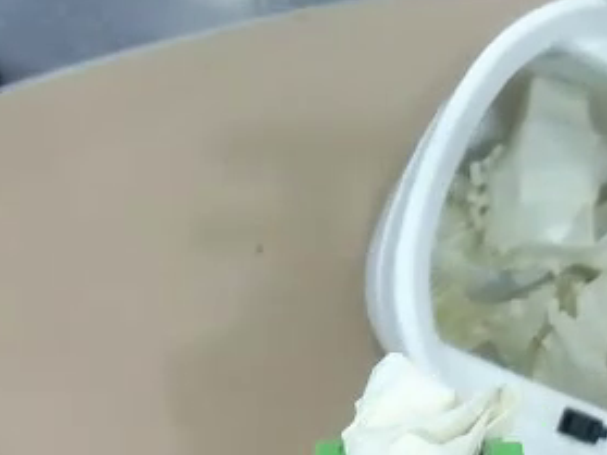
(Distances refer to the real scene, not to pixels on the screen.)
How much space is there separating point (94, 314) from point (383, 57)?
6.39 inches

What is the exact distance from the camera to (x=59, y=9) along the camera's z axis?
1.25 m

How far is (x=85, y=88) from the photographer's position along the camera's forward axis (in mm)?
332

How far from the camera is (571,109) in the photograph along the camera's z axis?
0.841 feet

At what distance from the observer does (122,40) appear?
1.24m

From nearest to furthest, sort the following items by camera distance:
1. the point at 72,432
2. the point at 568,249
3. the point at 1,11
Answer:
the point at 568,249 → the point at 72,432 → the point at 1,11

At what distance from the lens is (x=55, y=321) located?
0.32 metres

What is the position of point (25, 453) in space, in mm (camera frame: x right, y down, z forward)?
(-123, 95, 320)

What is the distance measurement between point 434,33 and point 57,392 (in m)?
0.22

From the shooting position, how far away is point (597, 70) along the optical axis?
0.713ft

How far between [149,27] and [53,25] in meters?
0.17

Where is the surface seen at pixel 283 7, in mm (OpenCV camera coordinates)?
(-38, -353, 1247)

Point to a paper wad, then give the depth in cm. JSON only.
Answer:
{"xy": [420, 436], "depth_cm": 13.5}

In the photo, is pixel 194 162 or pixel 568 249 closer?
pixel 568 249

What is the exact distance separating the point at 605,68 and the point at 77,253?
223 millimetres

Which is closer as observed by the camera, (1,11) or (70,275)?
(70,275)

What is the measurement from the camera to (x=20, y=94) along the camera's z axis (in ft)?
1.09

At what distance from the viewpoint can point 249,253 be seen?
325mm
